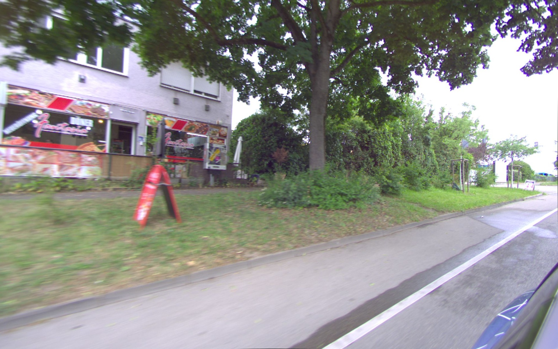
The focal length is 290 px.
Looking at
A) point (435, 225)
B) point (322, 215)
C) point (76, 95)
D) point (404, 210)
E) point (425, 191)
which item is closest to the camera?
point (322, 215)

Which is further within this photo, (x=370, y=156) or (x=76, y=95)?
(x=370, y=156)

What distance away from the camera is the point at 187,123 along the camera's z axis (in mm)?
15308

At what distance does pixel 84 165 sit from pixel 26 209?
4.71 meters

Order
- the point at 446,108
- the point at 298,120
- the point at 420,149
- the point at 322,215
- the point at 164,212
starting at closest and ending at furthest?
the point at 164,212 < the point at 322,215 < the point at 298,120 < the point at 420,149 < the point at 446,108

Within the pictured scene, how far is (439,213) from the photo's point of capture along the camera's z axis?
9.69m

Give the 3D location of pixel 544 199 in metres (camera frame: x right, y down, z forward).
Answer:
(15.94, 1.59, 17.09)

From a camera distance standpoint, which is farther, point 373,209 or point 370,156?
point 370,156

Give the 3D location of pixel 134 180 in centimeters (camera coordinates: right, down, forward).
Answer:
(-496, 32, 1015)

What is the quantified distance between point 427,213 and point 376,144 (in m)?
9.94

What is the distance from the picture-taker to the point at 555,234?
288 inches

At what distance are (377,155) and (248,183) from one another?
1022cm

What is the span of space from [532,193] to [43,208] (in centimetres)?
2529

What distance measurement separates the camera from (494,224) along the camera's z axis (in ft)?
28.1

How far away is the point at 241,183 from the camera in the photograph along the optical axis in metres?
12.9

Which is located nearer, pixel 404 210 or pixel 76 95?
pixel 404 210

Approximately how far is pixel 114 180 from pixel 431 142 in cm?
2366

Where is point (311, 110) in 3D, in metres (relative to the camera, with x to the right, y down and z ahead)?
(1.15, -1.85, 9.22)

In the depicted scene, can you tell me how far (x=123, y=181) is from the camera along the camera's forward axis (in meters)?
9.92

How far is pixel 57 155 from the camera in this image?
8.77 m

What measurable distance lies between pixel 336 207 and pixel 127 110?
10364 millimetres

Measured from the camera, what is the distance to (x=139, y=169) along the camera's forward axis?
33.2 ft

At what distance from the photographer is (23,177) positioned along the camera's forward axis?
26.7 ft
